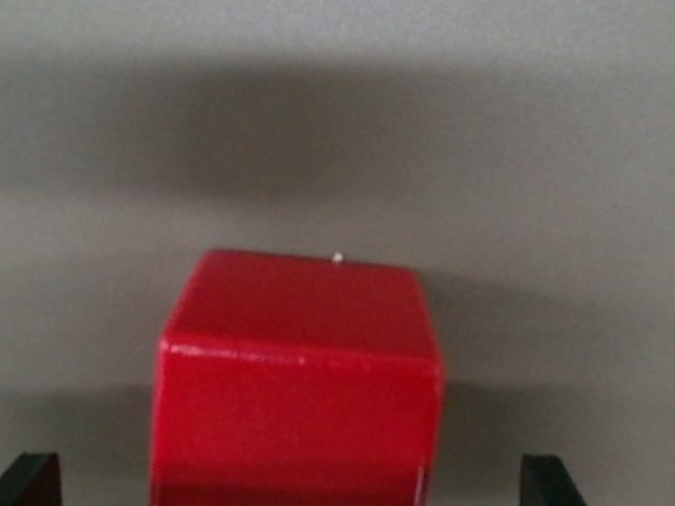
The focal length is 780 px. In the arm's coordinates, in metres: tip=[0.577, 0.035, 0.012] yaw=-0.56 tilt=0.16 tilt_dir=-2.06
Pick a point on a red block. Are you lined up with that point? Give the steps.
Red block: pixel (298, 420)
Spot straight below the gripper: (292, 473)
Gap right in the image ≈ 0.003 m
Gap up in the image ≈ 0.028 m
Image right, in the arm's axes = (cos(yaw), sin(yaw)) = (cos(-0.56), sin(-0.56)) = (0.847, -0.531)
Image up, in the arm's axes = (-sin(yaw), cos(yaw)) = (0.531, 0.847)
Move = gap right * image right + gap up * image up = 0.003 * (0.847, -0.531) + 0.028 * (0.531, 0.847) = (0.017, 0.022) m
Goal = tip + move = (0.577, 0.035) + (0.017, 0.022) = (0.594, 0.057) m
Length of the move = sqrt(0.017^2 + 0.022^2) = 0.028 m
Lined up (within 0.02 m)? 0.028 >= 0.02, so no
